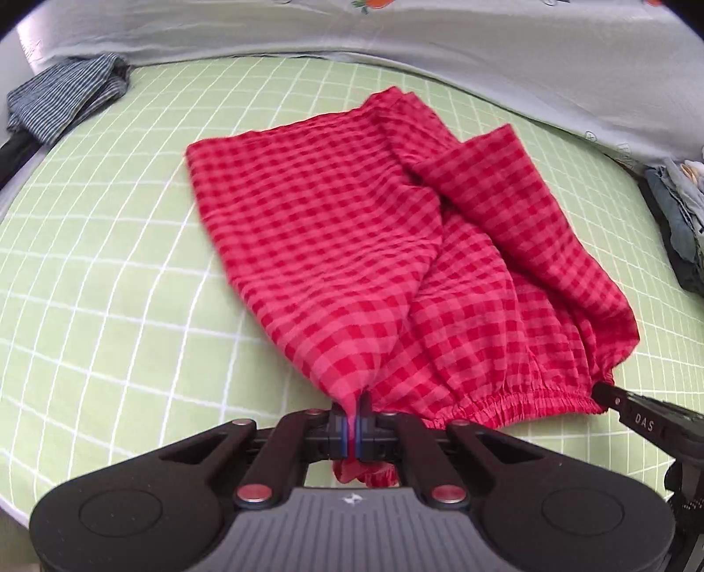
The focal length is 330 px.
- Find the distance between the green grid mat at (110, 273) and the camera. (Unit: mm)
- Around 225 millimetres.
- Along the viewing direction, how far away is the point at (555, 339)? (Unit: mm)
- Around 241 millimetres.
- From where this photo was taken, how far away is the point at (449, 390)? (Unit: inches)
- Around 8.3 inches.
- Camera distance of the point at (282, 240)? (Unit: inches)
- Around 10.0 inches.
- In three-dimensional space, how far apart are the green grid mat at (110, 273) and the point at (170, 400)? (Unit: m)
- Around 0.126 metres.
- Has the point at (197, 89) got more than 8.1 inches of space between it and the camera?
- Yes.
